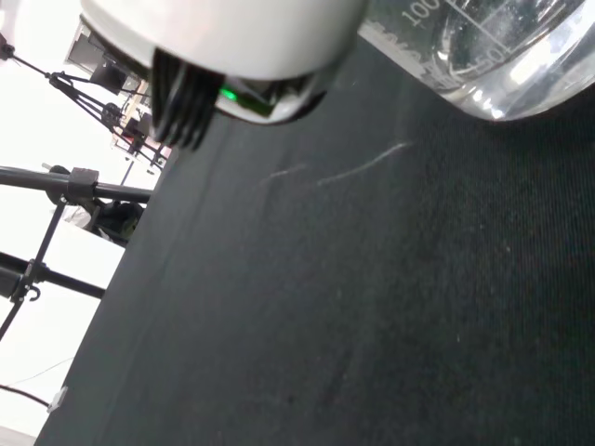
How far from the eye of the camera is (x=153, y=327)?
0.340 metres

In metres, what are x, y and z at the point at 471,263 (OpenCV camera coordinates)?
(0.037, 0.009, 0.123)

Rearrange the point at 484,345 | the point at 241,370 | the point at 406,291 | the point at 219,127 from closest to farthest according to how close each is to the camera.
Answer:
the point at 484,345 < the point at 406,291 < the point at 241,370 < the point at 219,127

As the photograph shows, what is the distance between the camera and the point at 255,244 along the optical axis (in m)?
0.254

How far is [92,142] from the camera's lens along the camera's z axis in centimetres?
422.8

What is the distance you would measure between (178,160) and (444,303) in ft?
1.701

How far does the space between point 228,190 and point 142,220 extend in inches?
11.73

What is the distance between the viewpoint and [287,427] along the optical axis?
0.156 metres

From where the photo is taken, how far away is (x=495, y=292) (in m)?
0.113

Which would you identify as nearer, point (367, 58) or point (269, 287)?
point (269, 287)

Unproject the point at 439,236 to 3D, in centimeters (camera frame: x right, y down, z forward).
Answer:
(3.4, 0.3, 13.8)

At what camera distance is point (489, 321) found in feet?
0.363

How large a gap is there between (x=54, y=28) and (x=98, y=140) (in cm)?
85.6

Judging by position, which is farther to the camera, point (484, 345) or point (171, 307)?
point (171, 307)

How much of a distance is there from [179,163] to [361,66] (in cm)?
37.1

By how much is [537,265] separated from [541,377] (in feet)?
0.073

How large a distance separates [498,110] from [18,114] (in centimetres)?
434.2

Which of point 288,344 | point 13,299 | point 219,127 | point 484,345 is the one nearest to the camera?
point 484,345

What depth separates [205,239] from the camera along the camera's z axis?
33.5 centimetres

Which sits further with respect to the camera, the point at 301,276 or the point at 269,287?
the point at 269,287

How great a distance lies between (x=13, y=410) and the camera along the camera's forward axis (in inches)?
58.77

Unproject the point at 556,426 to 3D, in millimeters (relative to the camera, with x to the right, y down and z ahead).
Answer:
(40, 31, 88)

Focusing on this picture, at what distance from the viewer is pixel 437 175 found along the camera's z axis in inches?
5.99
